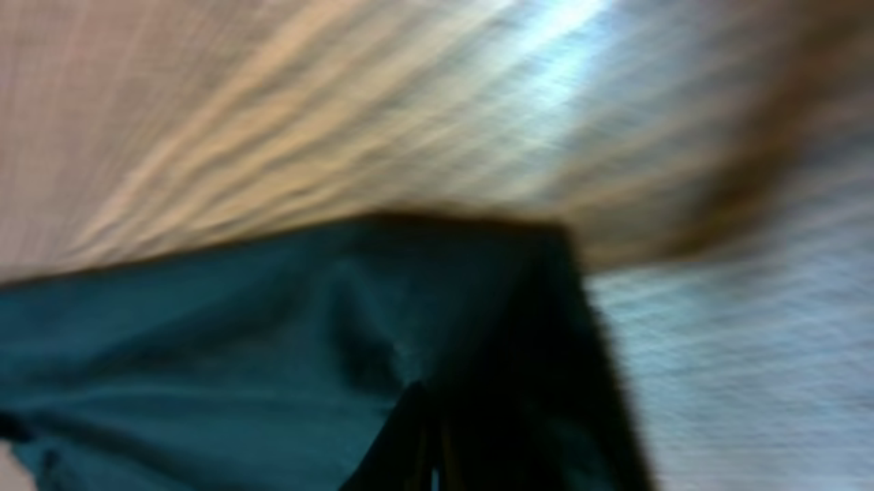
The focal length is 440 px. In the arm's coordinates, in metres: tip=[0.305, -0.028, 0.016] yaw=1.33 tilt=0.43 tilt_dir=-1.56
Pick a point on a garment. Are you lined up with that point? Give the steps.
Garment: at (362, 353)
Spot straight below the gripper: (473, 332)
Gap right in the image ≈ -0.036 m
Gap up in the image ≈ -0.022 m
Image right, in the arm's axes = (cos(yaw), sin(yaw)) = (cos(1.33), sin(1.33)) = (0.238, 0.971)
Image up, in the arm's axes = (-sin(yaw), cos(yaw)) = (-0.971, 0.238)
Move = gap right · image right + gap up · image up = -0.036 · (0.238, 0.971) + (-0.022) · (-0.971, 0.238) = (0.013, -0.040) m
Target = tip + move = (0.305, -0.028) + (0.013, -0.040) = (0.318, -0.068) m
Distance to move = √(0.013² + (-0.040)²) = 0.042 m
Lined up (within 0.02 m)? 0.042 ≥ 0.02, so no
